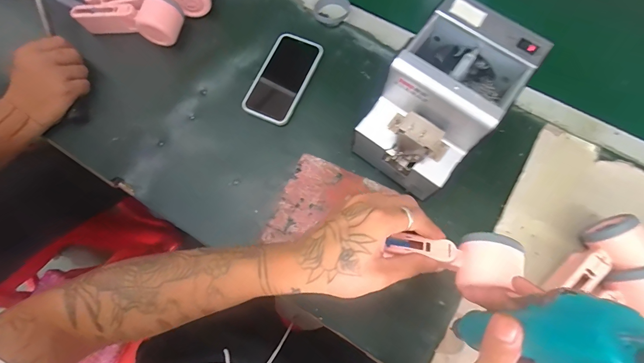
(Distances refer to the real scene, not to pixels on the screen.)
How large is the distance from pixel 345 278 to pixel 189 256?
15.5 centimetres

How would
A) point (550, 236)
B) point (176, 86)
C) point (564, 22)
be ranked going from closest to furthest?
1. point (550, 236)
2. point (176, 86)
3. point (564, 22)

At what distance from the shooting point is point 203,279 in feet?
0.966

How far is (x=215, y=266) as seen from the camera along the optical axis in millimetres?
298

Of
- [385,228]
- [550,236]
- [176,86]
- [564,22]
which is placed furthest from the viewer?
[564,22]

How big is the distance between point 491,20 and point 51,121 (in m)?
0.591

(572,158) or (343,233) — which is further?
(572,158)

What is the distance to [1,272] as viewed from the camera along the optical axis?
0.616 metres

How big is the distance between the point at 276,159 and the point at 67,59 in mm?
315

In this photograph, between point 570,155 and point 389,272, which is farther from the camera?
point 570,155

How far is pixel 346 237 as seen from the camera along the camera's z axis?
27.4cm

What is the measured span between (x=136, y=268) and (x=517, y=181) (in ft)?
1.569

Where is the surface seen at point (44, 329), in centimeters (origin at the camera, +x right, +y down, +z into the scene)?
(-23.6, 12.6, 27.0)

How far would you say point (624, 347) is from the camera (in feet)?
0.522

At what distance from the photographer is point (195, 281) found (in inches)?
11.61

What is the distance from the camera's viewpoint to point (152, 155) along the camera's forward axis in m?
0.468

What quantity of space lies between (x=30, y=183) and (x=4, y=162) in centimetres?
14.1

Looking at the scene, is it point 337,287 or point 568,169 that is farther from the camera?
point 568,169

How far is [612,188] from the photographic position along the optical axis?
42.4 cm

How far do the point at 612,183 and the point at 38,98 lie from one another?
784 mm

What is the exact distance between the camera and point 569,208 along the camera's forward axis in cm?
43.1

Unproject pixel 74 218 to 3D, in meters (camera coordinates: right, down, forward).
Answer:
(-0.527, 0.078, 0.673)

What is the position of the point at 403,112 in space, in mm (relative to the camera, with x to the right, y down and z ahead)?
(99, -84, 388)
